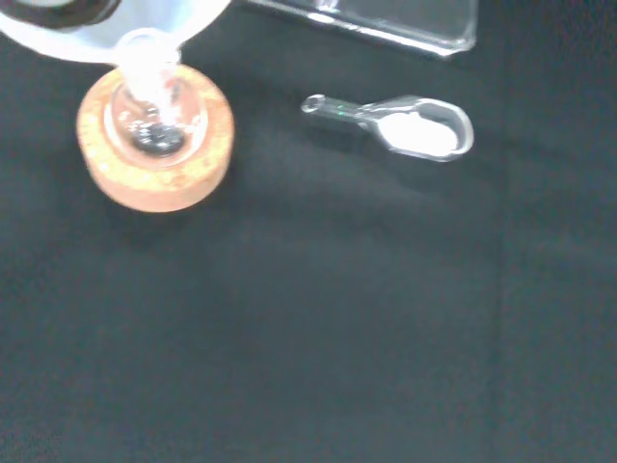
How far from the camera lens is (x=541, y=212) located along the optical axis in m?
0.384

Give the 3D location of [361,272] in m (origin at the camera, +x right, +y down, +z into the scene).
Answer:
(0.029, 0.024, 0.344)

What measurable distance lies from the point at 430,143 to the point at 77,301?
22.8 cm

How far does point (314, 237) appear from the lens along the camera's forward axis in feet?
1.131

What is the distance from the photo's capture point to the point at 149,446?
29.0 cm

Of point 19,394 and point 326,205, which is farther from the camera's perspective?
point 326,205

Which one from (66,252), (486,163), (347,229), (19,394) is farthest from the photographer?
(486,163)

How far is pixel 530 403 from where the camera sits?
340 mm

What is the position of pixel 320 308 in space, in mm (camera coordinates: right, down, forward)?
(5, 43, 332)

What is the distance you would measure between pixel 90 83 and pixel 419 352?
0.246 m

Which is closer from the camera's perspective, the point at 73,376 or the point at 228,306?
the point at 73,376

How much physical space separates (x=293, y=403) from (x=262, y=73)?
202 mm

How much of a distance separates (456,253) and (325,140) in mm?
107

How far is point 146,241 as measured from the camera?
1.058 feet

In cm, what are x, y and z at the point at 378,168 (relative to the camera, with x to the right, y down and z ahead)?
(4.2, -4.0, 36.9)

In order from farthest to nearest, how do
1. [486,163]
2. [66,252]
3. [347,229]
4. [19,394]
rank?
[486,163] → [347,229] → [66,252] → [19,394]

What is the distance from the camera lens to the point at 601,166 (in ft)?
1.335

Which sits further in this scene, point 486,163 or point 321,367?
point 486,163

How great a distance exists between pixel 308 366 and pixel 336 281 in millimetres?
51

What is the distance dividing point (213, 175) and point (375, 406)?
0.504ft

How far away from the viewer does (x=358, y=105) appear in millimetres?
379

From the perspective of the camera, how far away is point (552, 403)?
343 mm

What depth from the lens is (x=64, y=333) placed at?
0.299 metres
